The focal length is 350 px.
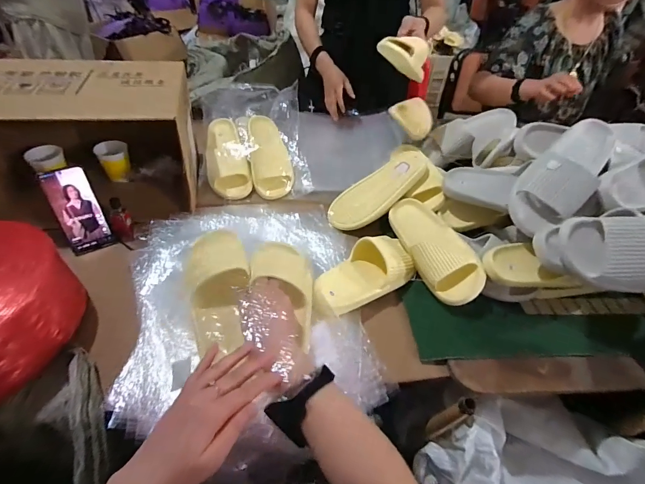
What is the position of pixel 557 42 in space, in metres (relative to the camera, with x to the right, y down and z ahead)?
(0.825, -0.700, 1.224)

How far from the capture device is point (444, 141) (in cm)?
101.3

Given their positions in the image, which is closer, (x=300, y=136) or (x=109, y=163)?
(x=109, y=163)

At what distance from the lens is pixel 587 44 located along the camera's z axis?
124.2cm

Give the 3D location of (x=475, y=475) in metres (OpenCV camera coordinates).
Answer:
(0.265, 0.405, 0.603)

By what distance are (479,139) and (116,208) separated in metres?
0.914

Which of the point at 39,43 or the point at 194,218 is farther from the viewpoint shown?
the point at 39,43

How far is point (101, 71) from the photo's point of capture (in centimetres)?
74.1

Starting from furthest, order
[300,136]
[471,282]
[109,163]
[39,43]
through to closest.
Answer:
[39,43]
[300,136]
[109,163]
[471,282]

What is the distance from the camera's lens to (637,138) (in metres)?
0.769

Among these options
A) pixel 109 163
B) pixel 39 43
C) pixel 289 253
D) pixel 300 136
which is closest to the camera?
pixel 289 253

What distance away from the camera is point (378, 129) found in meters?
1.206

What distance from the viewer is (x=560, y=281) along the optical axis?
0.631 metres

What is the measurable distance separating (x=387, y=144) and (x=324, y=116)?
243mm

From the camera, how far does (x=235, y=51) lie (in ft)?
4.760

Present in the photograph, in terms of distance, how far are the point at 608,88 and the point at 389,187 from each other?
1.220 m

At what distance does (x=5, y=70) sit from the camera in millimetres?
680

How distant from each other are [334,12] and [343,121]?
1.072 ft

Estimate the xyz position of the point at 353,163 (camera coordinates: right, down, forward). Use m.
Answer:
(0.110, -0.279, 1.238)

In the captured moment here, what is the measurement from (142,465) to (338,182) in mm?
1044

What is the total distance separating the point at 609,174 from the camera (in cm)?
66.7

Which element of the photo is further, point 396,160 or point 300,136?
point 300,136

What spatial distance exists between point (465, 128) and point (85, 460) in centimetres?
108.0
